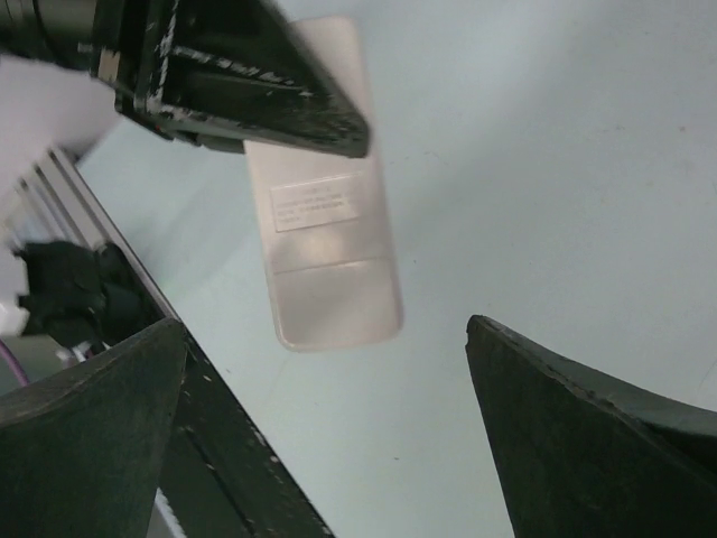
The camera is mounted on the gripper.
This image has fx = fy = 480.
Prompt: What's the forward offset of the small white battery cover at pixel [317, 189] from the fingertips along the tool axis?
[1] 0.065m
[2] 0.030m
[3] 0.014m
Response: [1] 0.065m

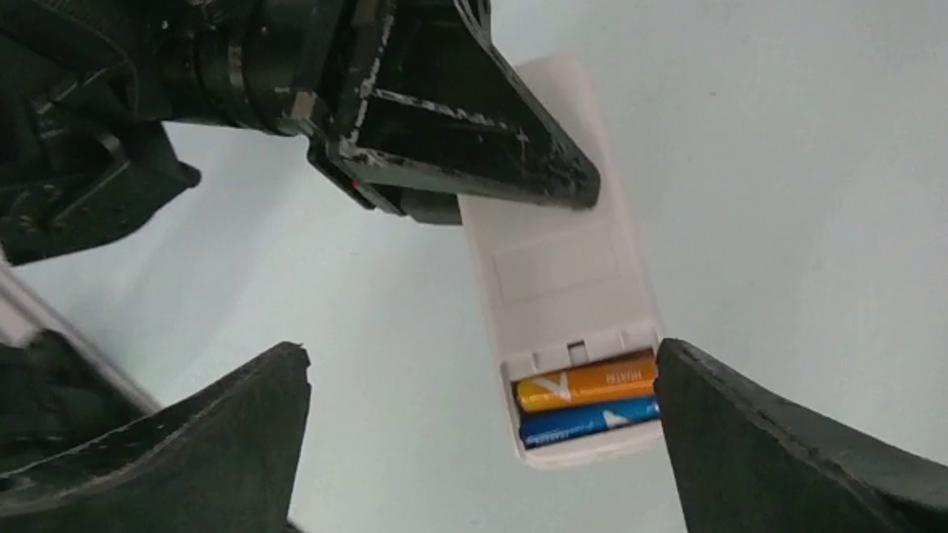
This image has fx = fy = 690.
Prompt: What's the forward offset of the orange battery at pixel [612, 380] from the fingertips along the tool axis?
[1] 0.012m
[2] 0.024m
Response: [2] 0.024m

